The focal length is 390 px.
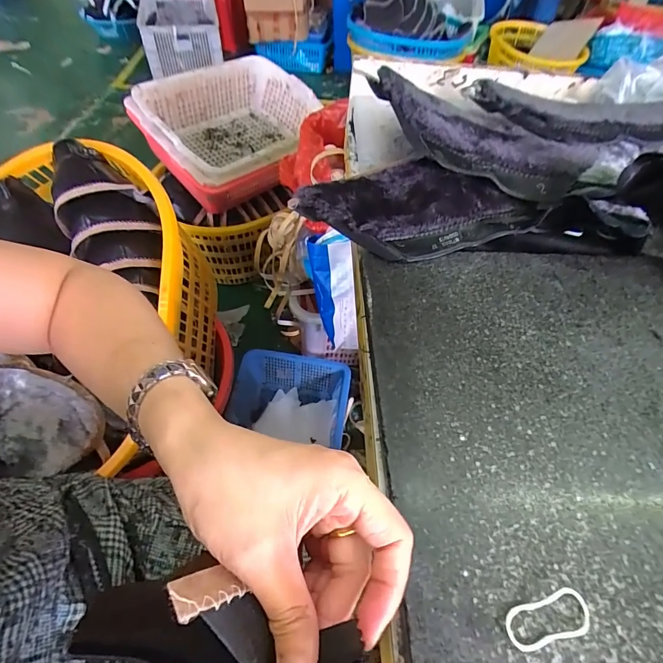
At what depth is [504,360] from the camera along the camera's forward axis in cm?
32.2

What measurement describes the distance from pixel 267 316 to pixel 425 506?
113.7 cm

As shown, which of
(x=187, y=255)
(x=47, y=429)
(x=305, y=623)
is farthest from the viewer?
(x=187, y=255)

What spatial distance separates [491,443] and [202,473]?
20.5cm

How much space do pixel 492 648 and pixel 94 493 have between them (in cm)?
34.5

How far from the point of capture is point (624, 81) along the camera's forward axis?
1.699ft

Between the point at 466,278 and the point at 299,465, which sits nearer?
the point at 299,465

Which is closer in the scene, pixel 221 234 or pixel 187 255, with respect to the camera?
pixel 187 255

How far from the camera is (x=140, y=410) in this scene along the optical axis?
0.692 ft

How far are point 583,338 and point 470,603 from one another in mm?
237

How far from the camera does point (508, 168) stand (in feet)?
1.371

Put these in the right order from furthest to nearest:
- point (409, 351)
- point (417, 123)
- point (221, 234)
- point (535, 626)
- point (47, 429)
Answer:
point (221, 234) → point (47, 429) → point (417, 123) → point (409, 351) → point (535, 626)

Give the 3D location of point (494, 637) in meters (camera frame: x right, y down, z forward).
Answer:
(0.090, 0.168, 0.214)

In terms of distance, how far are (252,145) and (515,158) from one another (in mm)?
1132

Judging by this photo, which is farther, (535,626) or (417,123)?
(417,123)

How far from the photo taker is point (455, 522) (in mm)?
247

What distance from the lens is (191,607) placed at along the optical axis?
0.472ft

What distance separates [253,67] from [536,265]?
129.7 centimetres

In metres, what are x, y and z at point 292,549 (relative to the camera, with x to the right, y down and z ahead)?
(-0.017, 0.094, 0.167)

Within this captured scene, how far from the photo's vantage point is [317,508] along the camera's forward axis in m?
0.170

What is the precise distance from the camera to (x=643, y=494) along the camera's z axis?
10.41 inches

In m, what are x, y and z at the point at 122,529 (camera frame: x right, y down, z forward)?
(-0.182, 0.173, 0.340)

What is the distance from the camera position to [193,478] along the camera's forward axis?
0.554 ft
